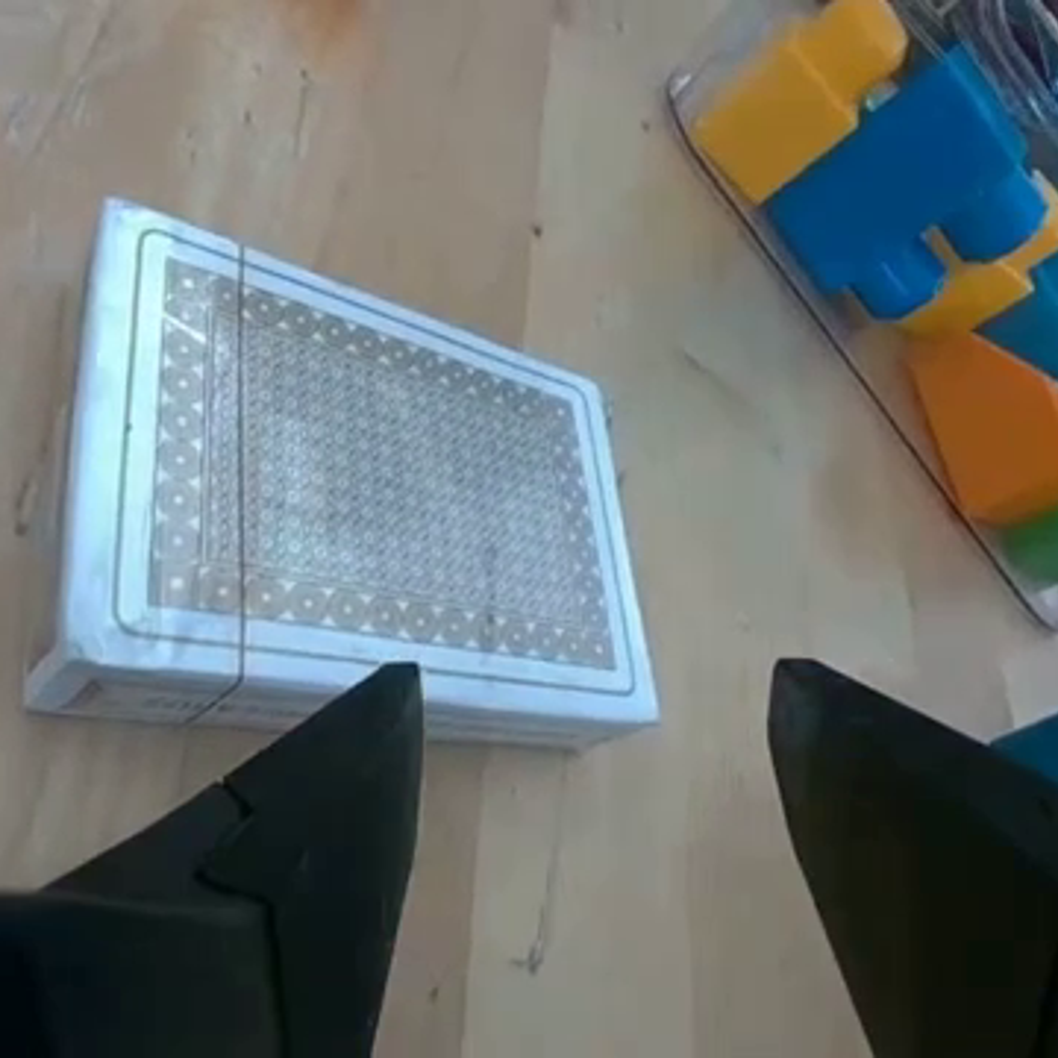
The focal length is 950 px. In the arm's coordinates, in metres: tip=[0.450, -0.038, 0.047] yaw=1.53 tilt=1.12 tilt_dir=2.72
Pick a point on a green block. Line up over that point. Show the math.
Green block: at (1056, 545)
Going straight down, the gripper lands at: (390, 802)
Error right in the picture ≈ 0.228 m
Error up in the picture ≈ 0.130 m
Picture right, in the arm's axes = (cos(yaw), sin(yaw)) = (cos(1.53), sin(1.53)) = (0.041, 0.999)
Picture up, in the arm's axes = (-sin(yaw), cos(yaw)) = (-0.999, 0.041)
Move = error right * picture right + error up * picture up = 0.228 * (0.041, 0.999) + 0.130 * (-0.999, 0.041) = (-0.121, 0.233) m
Goal = tip + move = (0.450, -0.038) + (-0.121, 0.233) = (0.329, 0.195) m
Distance to move = sqrt((-0.121)^2 + 0.233^2) = 0.263 m
Already lined up (within 0.02 m)? 0.263 >= 0.02, so no
